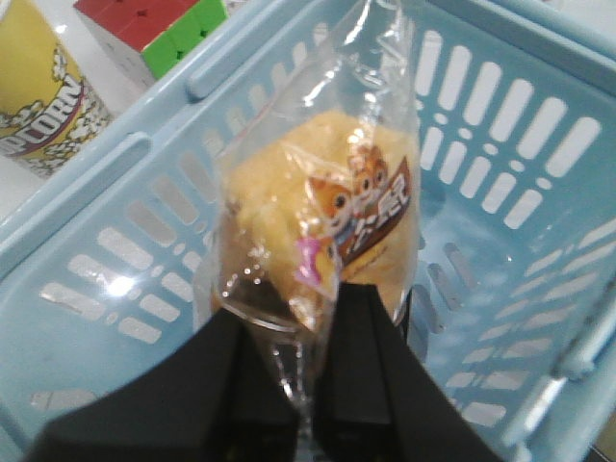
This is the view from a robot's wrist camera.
**Question:** Give me the direct distance from the point at (2, 241) to the point at (500, 146).
a) 0.029 m
b) 0.278 m
c) 0.131 m
d) 0.062 m
**Answer:** b

**Question:** the depth at the point at (500, 146)?
a) 0.211 m
b) 0.301 m
**Answer:** b

**Question:** How much is the distance from the point at (89, 283) to the point at (241, 184)?
a) 0.411 m
b) 0.273 m
c) 0.181 m
**Answer:** c

**Question:** The point at (89, 283) is how far from the camera?
a) 0.254 m
b) 0.428 m
**Answer:** a

**Question:** What's the 3D distance the point at (156, 347) to the point at (47, 194)?
a) 0.103 m
b) 0.064 m
c) 0.040 m
d) 0.167 m
**Answer:** d

**Question:** Range to the point at (241, 184)?
a) 0.111 m
b) 0.068 m
**Answer:** a

**Question:** I want to know how far the point at (156, 347) is from the camera.
a) 0.344 m
b) 0.494 m
**Answer:** a

